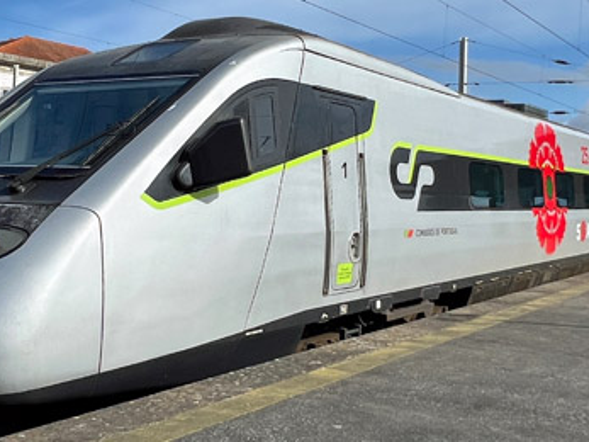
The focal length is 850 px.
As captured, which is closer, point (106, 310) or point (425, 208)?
point (106, 310)

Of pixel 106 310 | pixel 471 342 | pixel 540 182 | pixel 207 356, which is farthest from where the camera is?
pixel 540 182

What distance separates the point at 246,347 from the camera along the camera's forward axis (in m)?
5.28

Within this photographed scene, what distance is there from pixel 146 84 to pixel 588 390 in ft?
10.4

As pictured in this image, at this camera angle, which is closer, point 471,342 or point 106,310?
point 106,310

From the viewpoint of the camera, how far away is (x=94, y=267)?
4056 mm

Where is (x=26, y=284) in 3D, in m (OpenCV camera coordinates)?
(-1.20, 0.29, 3.84)

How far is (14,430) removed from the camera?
4480 millimetres

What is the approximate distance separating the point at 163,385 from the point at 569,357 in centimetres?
285

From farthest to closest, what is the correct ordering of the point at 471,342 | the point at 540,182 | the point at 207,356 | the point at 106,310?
the point at 540,182 > the point at 471,342 > the point at 207,356 > the point at 106,310

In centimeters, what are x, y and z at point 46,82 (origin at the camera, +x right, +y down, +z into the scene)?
(-164, -92, 568)

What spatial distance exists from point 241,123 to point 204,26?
5.97ft

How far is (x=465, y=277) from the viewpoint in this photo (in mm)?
8126

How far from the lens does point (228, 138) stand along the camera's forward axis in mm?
4731

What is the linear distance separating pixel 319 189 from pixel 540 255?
5.38 m

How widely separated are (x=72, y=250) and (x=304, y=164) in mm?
1978

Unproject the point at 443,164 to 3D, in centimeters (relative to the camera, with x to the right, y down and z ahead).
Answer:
(132, -50, 747)

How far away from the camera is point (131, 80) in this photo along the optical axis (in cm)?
525

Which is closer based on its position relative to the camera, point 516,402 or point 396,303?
point 516,402

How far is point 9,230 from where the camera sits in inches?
162

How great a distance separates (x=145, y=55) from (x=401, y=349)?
267 centimetres

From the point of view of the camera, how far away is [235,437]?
3.89 metres

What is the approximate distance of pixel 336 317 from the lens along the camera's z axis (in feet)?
20.0
